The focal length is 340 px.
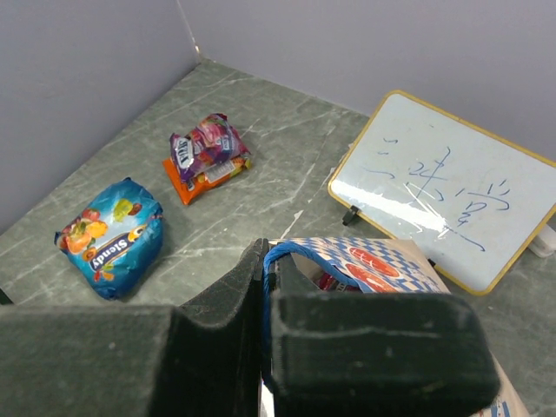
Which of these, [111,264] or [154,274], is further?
[154,274]

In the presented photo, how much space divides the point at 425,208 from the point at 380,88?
0.28 meters

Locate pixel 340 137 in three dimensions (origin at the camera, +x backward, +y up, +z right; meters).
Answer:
(-0.715, 0.143, 0.118)

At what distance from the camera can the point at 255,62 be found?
83.7 centimetres

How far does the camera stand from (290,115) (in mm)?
771

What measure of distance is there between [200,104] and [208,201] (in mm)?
293

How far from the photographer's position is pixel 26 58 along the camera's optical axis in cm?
62.8

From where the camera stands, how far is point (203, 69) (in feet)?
2.99

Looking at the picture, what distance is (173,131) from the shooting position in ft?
2.60

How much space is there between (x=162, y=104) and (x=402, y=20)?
58.5cm

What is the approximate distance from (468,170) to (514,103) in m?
0.15

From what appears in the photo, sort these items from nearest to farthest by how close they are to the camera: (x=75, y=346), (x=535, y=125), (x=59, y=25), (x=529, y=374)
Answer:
(x=75, y=346) → (x=529, y=374) → (x=535, y=125) → (x=59, y=25)

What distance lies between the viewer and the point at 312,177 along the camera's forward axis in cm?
66.8

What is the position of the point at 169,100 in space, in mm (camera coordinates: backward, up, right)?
(-859, 267, -290)

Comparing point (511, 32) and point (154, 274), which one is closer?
point (511, 32)

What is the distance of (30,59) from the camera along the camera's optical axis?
25.00 inches

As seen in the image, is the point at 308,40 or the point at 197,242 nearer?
the point at 197,242

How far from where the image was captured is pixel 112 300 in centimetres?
57.7

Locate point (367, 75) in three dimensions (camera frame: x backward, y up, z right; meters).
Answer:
(-0.669, 0.257, 0.162)

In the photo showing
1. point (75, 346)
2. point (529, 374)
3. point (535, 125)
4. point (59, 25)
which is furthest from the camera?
point (59, 25)

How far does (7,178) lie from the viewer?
68.5 centimetres

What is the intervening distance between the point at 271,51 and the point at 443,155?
463 millimetres

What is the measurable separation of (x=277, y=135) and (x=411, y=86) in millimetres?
283
